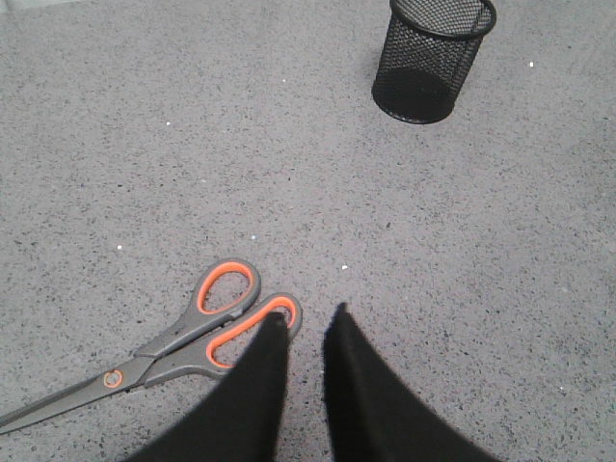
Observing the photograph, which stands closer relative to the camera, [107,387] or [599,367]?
[107,387]

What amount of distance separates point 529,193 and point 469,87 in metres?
0.141

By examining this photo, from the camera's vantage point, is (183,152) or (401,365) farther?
(183,152)

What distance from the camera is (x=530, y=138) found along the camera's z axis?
1.483 feet

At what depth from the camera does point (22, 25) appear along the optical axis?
18.65 inches

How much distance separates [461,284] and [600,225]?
14.4cm

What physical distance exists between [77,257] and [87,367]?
8.2 centimetres

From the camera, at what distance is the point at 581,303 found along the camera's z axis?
1.165 feet

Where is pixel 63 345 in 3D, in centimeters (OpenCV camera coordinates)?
(-15.3, 7.2, 30.4)

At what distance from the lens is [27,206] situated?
35.8 centimetres

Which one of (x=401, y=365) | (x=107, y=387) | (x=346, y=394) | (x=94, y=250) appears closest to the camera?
(x=346, y=394)

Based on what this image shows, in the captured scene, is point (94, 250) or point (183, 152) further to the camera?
point (183, 152)

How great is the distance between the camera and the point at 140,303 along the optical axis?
0.324m

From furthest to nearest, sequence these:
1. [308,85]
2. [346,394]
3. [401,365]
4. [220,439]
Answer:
1. [308,85]
2. [401,365]
3. [346,394]
4. [220,439]

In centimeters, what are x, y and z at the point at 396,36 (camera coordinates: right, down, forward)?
(7.4, -16.3, 39.4)

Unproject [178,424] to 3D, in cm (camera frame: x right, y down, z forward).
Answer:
(-1.9, 2.8, 7.0)

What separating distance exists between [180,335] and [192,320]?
0.038 ft

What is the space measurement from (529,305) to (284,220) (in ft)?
0.627

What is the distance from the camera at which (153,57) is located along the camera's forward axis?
46.7cm

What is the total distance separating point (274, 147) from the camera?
416 mm

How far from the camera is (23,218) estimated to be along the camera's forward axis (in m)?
0.352

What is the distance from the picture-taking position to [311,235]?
1.204ft

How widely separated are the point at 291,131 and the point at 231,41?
0.465 ft
